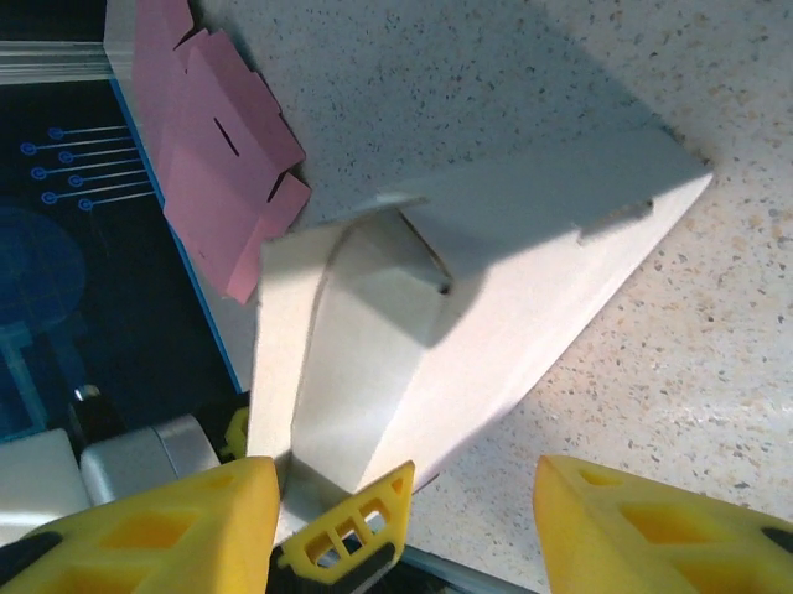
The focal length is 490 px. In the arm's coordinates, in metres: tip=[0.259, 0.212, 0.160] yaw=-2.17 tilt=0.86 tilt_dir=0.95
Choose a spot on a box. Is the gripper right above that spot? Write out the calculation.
Box: at (496, 285)
Spot straight below the gripper: (709, 279)
Offset right in the image ≈ -0.012 m
Offset up in the image ≈ 0.027 m
Image right, in the arm's axes = (cos(yaw), sin(yaw)) = (cos(-2.17), sin(-2.17)) = (-0.564, -0.826)
Image up, in the arm's axes = (-sin(yaw), cos(yaw)) = (0.826, -0.564)
Move = offset right × image right + offset up × image up = -0.012 × (-0.564, -0.826) + 0.027 × (0.826, -0.564) = (0.029, -0.005) m
Target = tip + move = (0.259, 0.212) + (0.029, -0.005) = (0.288, 0.207) m
Length of the move = √(0.029² + (-0.005)²) = 0.029 m
Lined up (within 0.02 m)? 0.029 ≥ 0.02, so no
